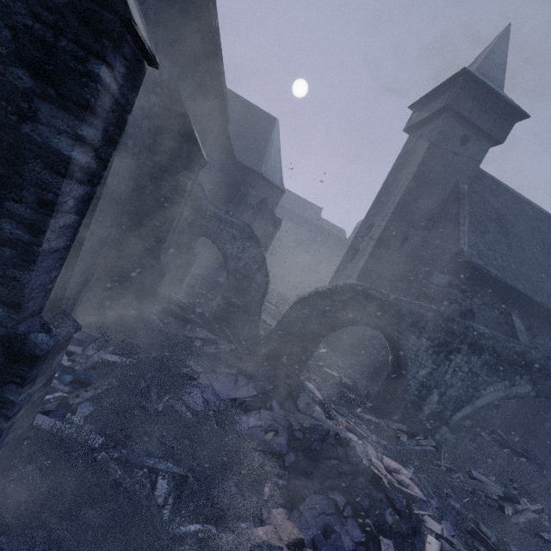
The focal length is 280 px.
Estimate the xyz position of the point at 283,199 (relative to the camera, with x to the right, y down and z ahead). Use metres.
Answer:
(1.50, -13.99, 50.59)

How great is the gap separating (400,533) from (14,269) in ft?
22.0

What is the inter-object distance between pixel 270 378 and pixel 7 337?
6048mm

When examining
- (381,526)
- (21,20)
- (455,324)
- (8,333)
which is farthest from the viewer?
(455,324)

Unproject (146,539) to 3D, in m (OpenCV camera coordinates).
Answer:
(-1.46, 2.99, 3.12)

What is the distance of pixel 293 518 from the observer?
4258mm

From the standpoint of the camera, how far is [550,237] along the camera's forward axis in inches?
633

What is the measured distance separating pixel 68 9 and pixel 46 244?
1.80 m

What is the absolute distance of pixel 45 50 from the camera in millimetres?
2070

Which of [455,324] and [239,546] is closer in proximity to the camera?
[239,546]

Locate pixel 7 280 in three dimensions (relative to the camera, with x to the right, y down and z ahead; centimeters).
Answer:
(-230, 4, 237)

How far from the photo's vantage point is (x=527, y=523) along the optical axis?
7461mm

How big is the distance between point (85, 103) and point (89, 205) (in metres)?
0.94

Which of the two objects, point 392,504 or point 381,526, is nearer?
point 381,526

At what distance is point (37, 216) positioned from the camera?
2289 millimetres

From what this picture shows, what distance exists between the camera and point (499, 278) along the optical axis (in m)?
12.2

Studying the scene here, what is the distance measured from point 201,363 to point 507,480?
10987 mm

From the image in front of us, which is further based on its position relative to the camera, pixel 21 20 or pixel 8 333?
pixel 8 333

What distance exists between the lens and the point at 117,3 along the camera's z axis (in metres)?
2.03

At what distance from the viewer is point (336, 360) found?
41.8 feet

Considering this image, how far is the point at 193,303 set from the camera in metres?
9.72

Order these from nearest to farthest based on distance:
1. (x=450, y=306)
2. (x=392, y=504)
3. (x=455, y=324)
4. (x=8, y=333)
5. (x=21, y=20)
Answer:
(x=21, y=20) → (x=8, y=333) → (x=392, y=504) → (x=455, y=324) → (x=450, y=306)

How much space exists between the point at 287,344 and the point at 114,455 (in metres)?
5.47
